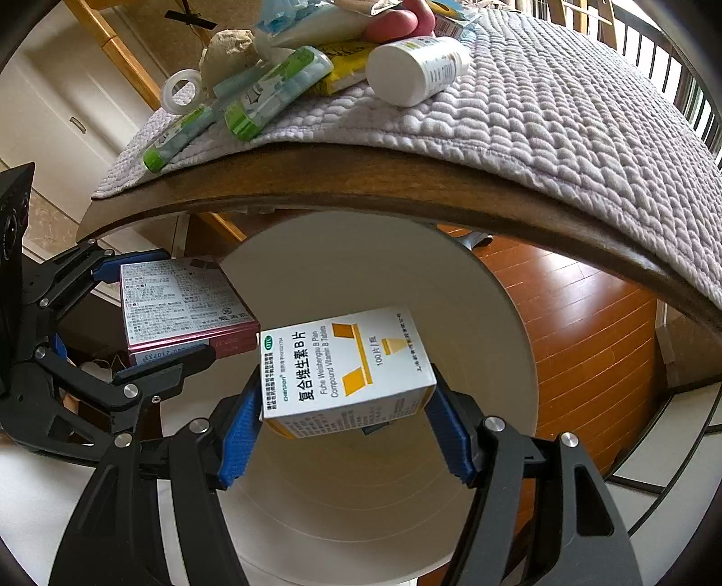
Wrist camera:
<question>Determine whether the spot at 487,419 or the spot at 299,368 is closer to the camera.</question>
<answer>the spot at 487,419</answer>
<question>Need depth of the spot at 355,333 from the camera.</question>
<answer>10.3 centimeters</answer>
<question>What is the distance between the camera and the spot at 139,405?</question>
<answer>8.9 centimeters</answer>
